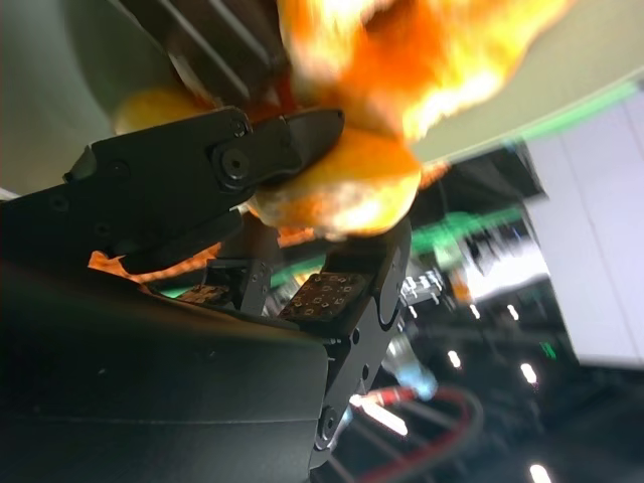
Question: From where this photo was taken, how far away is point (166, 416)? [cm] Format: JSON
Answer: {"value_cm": 5.8}

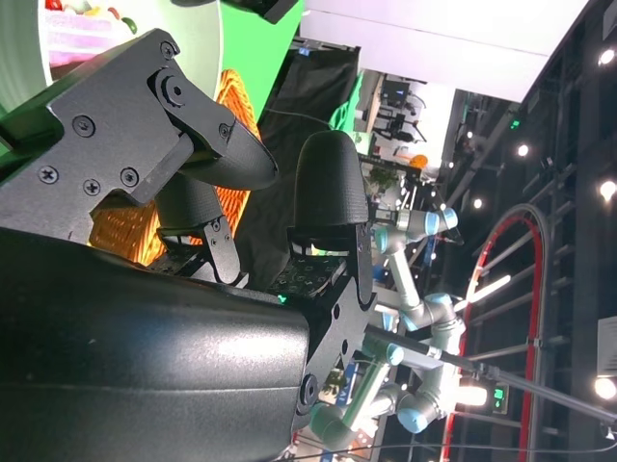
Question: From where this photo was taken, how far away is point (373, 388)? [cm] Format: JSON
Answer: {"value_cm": 147.0}

